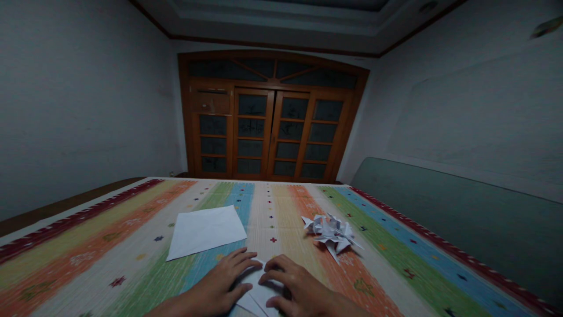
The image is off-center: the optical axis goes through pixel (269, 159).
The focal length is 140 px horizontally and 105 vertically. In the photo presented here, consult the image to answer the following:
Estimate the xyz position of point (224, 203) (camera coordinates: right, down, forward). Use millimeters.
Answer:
(-208, 271, 628)

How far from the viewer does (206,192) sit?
0.72 m

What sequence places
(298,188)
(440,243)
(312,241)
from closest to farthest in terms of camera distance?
(312,241)
(440,243)
(298,188)

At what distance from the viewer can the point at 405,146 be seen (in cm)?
144.7

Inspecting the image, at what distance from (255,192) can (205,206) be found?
0.840ft

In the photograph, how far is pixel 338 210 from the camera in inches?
25.16

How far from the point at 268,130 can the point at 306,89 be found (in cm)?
90.8

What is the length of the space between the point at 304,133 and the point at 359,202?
1.69m

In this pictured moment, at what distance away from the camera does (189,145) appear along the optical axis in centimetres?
225.5

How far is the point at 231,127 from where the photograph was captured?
83.96 inches

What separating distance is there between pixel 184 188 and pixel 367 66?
2608 millimetres

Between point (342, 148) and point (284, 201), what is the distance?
6.796 ft

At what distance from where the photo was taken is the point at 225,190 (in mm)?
768

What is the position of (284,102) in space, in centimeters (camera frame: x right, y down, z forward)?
(22.4, -110.2, 199.4)

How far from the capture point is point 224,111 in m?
1.98

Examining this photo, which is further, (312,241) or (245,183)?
(245,183)

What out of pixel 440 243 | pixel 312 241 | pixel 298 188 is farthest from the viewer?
pixel 298 188

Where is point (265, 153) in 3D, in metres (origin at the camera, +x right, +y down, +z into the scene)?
(-0.062, -0.133, 2.365)

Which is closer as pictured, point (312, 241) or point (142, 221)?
point (312, 241)

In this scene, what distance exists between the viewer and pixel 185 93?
189.0cm

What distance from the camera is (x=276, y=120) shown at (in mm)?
2116

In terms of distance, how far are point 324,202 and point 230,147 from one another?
1902 mm

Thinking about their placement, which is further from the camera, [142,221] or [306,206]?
[306,206]
